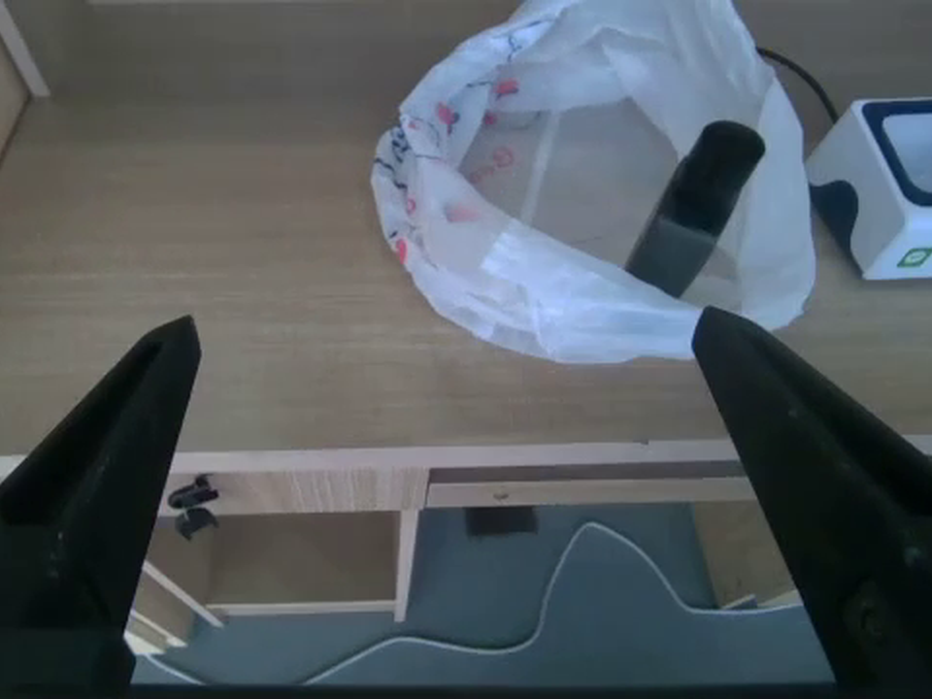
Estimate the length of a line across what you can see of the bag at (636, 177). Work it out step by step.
Real span ≈ 25.9 cm
Endpoints: (374, 191), (802, 169)
Apparent span = sqrt((802 - 374)^2 + (191 - 169)^2) = 429 px
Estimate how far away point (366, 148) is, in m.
0.50
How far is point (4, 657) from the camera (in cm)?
6.4
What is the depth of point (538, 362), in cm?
39.6
